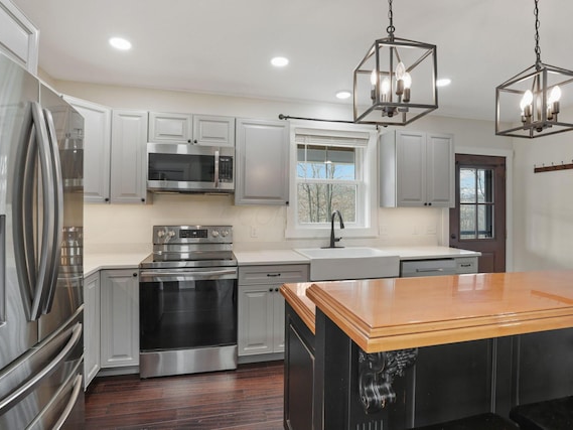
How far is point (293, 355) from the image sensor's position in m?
1.46

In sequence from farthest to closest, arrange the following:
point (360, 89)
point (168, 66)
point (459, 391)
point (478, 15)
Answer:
1. point (360, 89)
2. point (168, 66)
3. point (478, 15)
4. point (459, 391)

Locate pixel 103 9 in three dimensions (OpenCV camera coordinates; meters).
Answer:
(-1.14, -1.28, 1.93)

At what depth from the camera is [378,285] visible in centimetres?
103

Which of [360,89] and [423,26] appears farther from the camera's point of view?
[360,89]

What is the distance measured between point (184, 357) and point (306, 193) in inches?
81.0

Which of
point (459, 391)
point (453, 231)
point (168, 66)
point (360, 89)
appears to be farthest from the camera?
point (453, 231)

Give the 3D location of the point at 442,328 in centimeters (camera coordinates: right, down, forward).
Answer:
(35, 26, 71)

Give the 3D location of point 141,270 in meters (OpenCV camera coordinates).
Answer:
(-1.16, 0.44, 2.47)

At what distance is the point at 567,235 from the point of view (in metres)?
3.61

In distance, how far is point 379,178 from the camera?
3.70 m

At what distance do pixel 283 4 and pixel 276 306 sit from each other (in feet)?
7.42

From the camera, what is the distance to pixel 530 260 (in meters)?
4.02

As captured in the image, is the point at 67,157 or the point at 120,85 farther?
the point at 120,85

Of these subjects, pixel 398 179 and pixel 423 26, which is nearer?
pixel 423 26

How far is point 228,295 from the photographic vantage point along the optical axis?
2.63 metres

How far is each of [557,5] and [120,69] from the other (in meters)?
3.20

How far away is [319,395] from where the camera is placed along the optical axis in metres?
1.04

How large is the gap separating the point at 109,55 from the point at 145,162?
87cm

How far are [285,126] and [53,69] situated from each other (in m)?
2.11

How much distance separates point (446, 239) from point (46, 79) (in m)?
4.55

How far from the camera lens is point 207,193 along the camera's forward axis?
9.95ft

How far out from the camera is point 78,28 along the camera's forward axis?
6.94 feet
